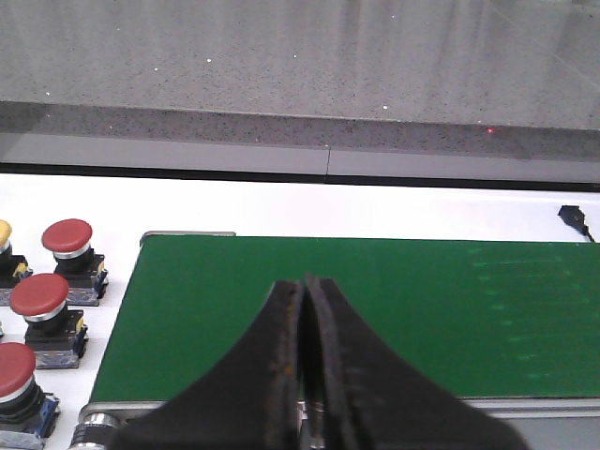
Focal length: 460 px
Prompt: Quick sanity check: the spot at (x=128, y=197) more than 26 centimetres out from the camera?
Response: yes

Prompt: distance camera the spot at (x=187, y=404)
Response: 6.0 centimetres

Prompt: depth of the spot at (x=179, y=178)
Response: 58.3 centimetres

Prompt: Compute the depth of the spot at (x=345, y=400) in camera coordinates.
Response: 6.1 centimetres

Prompt: Let me know whether the spot at (x=3, y=356) is farther from the camera than 22 centimetres.
Response: yes

Prompt: Checking: how far is the spot at (x=537, y=244) from my camera right now?
Response: 41.8 centimetres

Prompt: What's the camera depth reading for the spot at (x=382, y=82)?
Response: 62.6 centimetres

